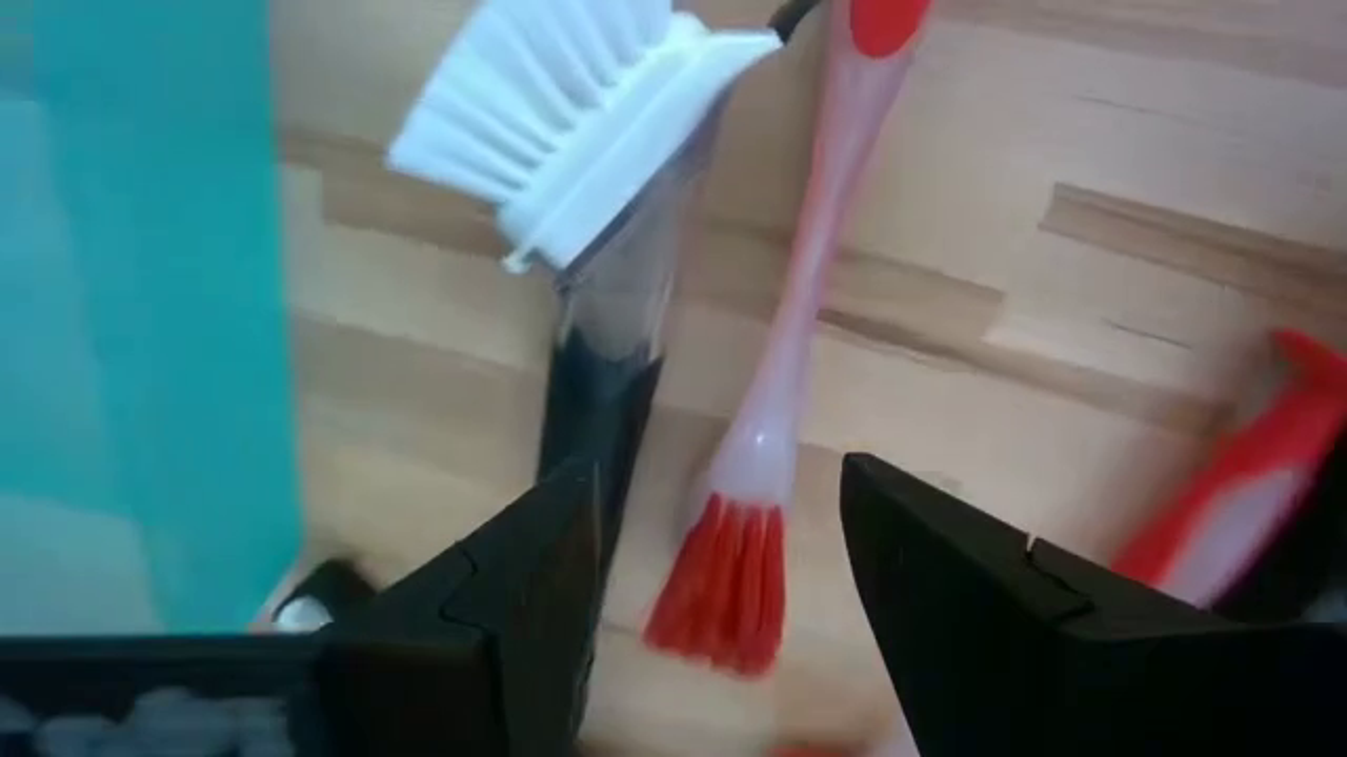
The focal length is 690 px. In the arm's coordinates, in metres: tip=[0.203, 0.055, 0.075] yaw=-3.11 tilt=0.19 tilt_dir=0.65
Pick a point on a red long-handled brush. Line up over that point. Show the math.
Red long-handled brush: pixel (718, 619)
Where the gripper would land: (757, 306)
Offset right in the picture: about -0.003 m
Offset up in the picture: about -0.073 m
Picture right, in the arm's axes = (cos(yaw), sin(yaw)) = (cos(-3.11), sin(-3.11)) = (-1.000, -0.032)
Picture up, in the arm's axes = (-sin(yaw), cos(yaw)) = (0.032, -1.000)
Move = offset right * picture right + offset up * picture up = -0.003 * (-1.000, -0.032) + (-0.073) * (0.032, -1.000) = (0.001, 0.073) m
Goal = tip + move = (0.203, 0.055) + (0.001, 0.073) = (0.204, 0.128) m
Length of the move = sqrt(0.001^2 + 0.073^2) = 0.073 m
Lined up to begin with (within 0.02 m)? 0.073 >= 0.02, so no
